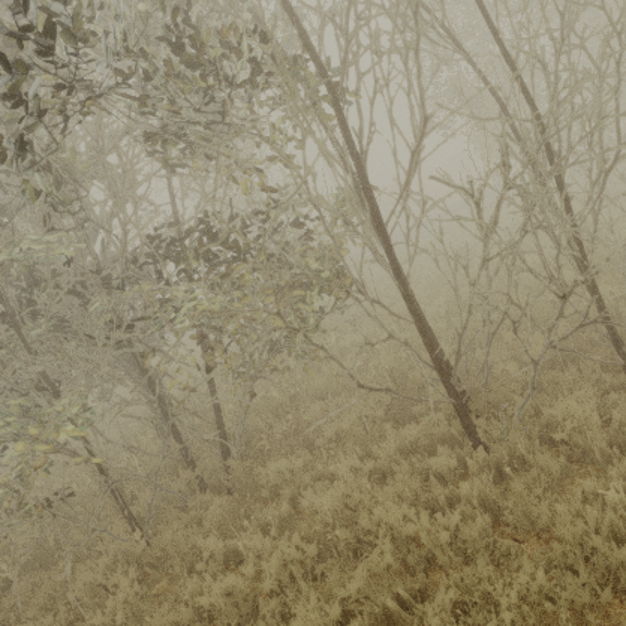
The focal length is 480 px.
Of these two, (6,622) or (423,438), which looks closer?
(423,438)

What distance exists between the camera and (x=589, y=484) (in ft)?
15.0

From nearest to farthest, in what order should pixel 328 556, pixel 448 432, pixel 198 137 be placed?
pixel 328 556
pixel 198 137
pixel 448 432

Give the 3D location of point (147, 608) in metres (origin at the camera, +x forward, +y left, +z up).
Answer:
(5.70, 1.75, -3.13)

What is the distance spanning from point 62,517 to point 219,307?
2.90 metres

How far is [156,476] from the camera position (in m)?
7.05

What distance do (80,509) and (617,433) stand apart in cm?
762

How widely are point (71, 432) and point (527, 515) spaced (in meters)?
4.88

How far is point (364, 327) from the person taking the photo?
1127 cm

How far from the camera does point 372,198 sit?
203 inches

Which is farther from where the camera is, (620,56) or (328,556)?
(328,556)

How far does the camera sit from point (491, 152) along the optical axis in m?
20.4

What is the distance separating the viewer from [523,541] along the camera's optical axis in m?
4.64

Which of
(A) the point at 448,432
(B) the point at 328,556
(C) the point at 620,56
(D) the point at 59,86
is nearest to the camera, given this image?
(D) the point at 59,86

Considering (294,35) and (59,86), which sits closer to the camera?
(59,86)

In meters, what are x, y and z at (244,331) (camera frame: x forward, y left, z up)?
(7.05, 0.96, -0.22)

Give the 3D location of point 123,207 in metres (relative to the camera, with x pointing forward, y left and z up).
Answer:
(6.57, 2.56, 1.47)

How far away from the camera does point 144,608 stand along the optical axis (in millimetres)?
5702

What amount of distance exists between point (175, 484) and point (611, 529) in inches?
223

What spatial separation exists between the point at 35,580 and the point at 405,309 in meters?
8.12

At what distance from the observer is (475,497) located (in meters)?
5.00

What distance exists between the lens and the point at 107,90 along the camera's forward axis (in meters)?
4.22

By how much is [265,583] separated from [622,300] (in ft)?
21.7
